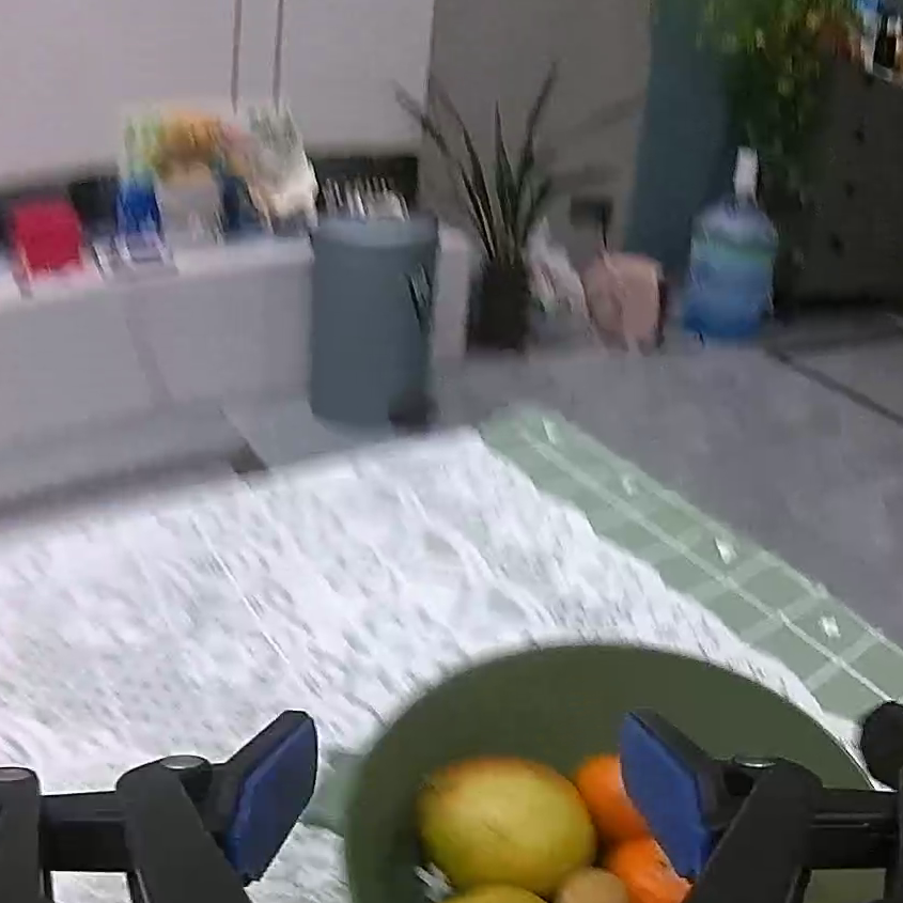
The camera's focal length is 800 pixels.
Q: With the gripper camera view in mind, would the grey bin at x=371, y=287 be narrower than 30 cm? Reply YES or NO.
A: YES
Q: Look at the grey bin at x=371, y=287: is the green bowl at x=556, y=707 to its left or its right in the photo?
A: Right
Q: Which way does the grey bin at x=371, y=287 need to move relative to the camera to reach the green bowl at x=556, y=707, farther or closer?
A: Closer
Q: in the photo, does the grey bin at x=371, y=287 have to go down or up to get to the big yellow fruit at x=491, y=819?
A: Down
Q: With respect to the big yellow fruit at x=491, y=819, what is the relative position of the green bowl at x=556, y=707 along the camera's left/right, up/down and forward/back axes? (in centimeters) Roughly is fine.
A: 3 cm to the right; 3 cm up; 5 cm forward
